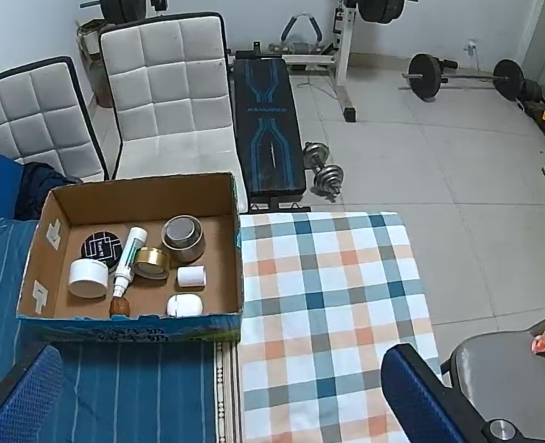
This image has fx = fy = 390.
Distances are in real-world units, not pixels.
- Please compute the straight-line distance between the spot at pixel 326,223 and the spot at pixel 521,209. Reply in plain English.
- About 1.61 metres, straight-line.
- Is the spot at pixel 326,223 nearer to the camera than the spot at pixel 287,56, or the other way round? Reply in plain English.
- The nearer one is the spot at pixel 326,223.
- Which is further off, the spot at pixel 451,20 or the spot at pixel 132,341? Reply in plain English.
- The spot at pixel 451,20 is deeper.
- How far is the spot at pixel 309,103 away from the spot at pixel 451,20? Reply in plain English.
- That's roughly 1.18 metres.
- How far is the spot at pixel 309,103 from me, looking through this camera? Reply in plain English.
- Looks like 2.08 metres.
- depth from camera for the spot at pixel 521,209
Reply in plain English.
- The camera is 1.73 metres from the spot at pixel 521,209.
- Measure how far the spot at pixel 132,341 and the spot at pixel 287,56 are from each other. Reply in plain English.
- 1.97 metres or so.
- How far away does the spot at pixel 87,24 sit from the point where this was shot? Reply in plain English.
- Around 1.71 metres.
